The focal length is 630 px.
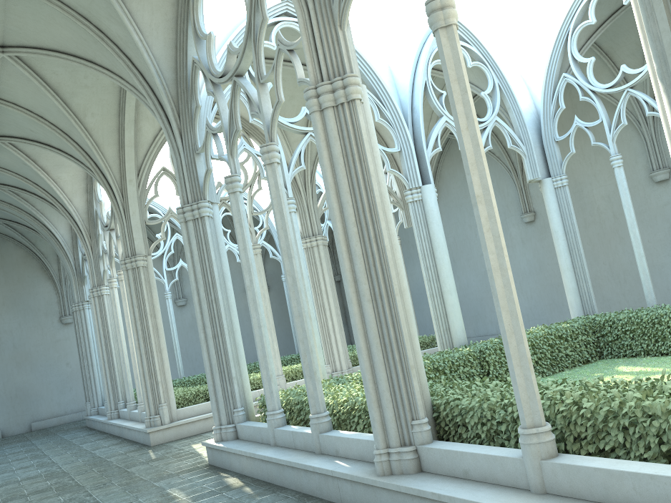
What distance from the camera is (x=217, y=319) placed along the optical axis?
9799 mm

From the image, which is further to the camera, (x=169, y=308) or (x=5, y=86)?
(x=169, y=308)

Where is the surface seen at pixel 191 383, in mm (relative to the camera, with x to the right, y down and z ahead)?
(-4930, 4502, 21601)

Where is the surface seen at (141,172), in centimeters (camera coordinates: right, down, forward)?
(-437, -179, 1422)

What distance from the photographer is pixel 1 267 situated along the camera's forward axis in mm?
24145

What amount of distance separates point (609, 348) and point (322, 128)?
891cm

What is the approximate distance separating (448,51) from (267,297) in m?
11.3

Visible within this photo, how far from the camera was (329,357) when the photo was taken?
52.5ft

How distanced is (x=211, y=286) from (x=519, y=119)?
27.0 feet

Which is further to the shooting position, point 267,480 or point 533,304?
point 533,304

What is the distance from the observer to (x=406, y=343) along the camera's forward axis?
5759 millimetres

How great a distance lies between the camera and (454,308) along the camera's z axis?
474 inches

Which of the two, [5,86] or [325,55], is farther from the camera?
[5,86]

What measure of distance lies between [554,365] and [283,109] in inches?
335

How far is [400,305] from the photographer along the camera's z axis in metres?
5.81

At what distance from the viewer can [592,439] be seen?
459cm

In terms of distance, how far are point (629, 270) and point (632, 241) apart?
17.5 ft

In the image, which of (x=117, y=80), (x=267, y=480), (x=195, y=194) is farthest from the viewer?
(x=117, y=80)

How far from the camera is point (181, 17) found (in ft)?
31.8

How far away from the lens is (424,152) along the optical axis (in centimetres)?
1257

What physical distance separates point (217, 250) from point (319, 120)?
4.48m

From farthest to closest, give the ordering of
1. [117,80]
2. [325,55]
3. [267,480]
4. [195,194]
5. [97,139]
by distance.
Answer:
[97,139], [117,80], [195,194], [267,480], [325,55]

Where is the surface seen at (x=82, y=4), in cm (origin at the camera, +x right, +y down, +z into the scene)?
(-385, -376, 964)
